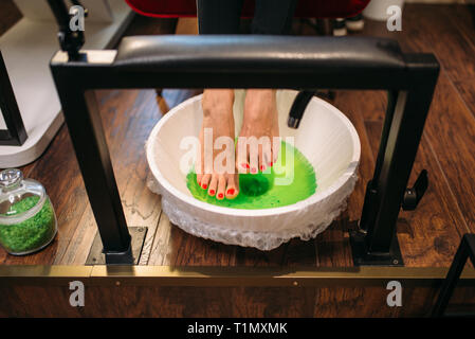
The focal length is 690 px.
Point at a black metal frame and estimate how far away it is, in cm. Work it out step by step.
Position in the image: (248, 75)
Edges: (64, 110), (422, 129)
Size in the image = √((422 - 64)² + (129 - 110)²) = 359 px
Real size ≈ 56.1 cm
Depth = focal length · real size / size in the image = 690 · 56.1 / 359 = 107.8 cm
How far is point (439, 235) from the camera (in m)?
1.346
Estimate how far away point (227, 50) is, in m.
1.035
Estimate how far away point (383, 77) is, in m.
1.049
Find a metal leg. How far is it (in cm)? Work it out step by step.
Position in the image: (393, 170)
Edges: (369, 263), (422, 59)
Size in the image = √((422 - 369)² + (263 - 59)²) = 211 px
Real size ≈ 35.0 cm
Depth = focal length · real size / size in the image = 690 · 35.0 / 211 = 114.5 cm
